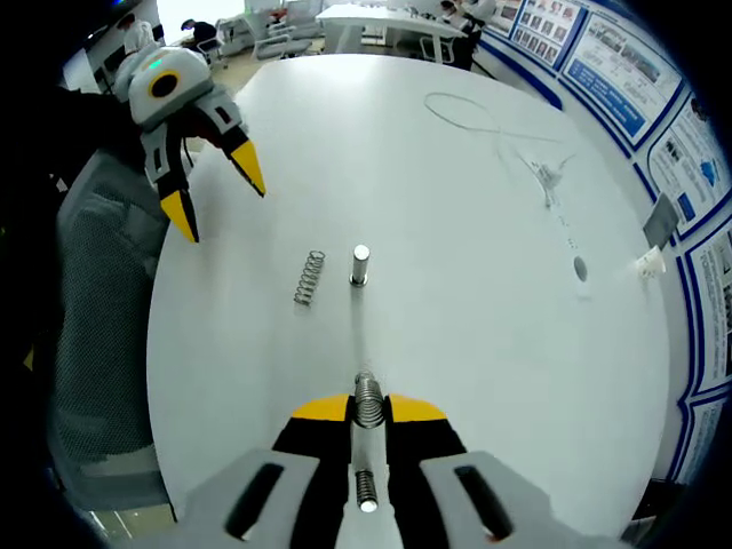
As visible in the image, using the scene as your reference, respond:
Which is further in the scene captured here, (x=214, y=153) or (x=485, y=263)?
(x=214, y=153)

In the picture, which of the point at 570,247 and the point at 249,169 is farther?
the point at 570,247

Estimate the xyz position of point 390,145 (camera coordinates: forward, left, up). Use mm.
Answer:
(300, -29, 193)

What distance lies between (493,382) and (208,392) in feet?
0.927

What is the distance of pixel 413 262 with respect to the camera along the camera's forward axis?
24.1cm

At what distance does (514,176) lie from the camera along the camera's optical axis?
1.019 feet

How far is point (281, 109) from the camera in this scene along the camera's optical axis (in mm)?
324

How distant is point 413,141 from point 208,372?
1.280 feet

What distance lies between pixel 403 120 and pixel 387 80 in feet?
0.611

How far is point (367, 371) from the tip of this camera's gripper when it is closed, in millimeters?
79

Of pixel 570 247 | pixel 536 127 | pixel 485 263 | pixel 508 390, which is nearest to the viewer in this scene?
pixel 508 390

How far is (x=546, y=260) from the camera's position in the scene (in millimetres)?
262

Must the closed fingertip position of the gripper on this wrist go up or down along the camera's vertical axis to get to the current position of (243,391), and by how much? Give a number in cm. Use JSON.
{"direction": "down", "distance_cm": 3.9}

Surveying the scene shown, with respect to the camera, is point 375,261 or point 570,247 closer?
point 375,261

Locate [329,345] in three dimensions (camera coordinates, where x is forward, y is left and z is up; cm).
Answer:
(20.7, 3.6, -5.6)

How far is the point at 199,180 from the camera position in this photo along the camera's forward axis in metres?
0.260

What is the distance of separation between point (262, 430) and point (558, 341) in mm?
341

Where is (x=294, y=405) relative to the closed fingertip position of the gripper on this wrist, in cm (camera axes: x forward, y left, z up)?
(6.0, 7.1, -4.7)

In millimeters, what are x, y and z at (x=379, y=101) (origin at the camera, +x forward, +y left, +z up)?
(347, -16, 329)

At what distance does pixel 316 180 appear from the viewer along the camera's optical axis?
268 millimetres

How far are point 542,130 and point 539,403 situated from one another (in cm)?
61.7

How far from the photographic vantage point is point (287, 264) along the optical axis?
229 mm

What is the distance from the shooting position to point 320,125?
1.011 feet

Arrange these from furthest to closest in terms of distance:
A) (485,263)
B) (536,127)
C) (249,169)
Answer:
(536,127)
(485,263)
(249,169)

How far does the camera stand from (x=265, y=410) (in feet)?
0.594

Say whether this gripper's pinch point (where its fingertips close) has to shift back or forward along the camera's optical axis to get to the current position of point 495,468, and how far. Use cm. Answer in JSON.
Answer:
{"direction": "back", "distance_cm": 8.1}

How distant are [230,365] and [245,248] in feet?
0.397
